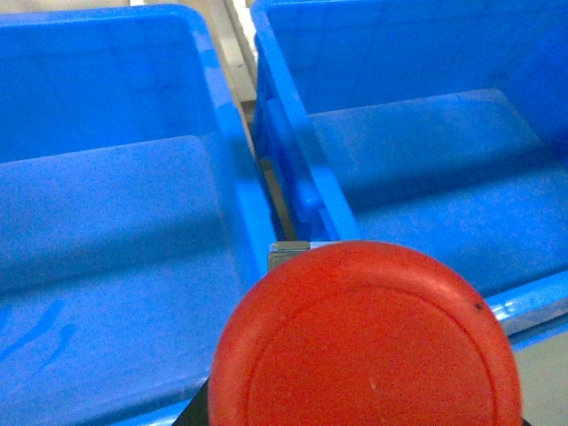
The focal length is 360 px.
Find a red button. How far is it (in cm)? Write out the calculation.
Pixel: (361, 333)
Endpoints: (223, 334), (503, 334)
Size in pixels = 503 − 223 = 280 px
Actual size ≈ 5.5 cm
Distance = focal length × actual size / size in pixels = 360 × 5.5 / 280 = 7.1 cm
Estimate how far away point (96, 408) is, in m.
0.30
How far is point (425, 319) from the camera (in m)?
0.07
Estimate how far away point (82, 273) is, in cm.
34.6
